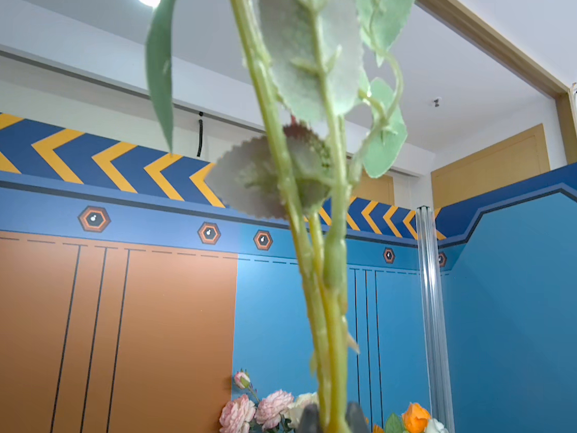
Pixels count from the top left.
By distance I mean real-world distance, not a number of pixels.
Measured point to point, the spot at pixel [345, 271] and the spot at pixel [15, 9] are 241.1cm apart.
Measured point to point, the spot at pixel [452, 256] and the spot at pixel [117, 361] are 84.2cm apart.
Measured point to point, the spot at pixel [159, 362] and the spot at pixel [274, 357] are 22.6cm apart.
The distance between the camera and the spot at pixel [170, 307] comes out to 68.0cm.
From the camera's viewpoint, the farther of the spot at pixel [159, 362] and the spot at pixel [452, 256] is the spot at pixel [452, 256].
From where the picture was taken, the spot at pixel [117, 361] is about 62.4cm away.
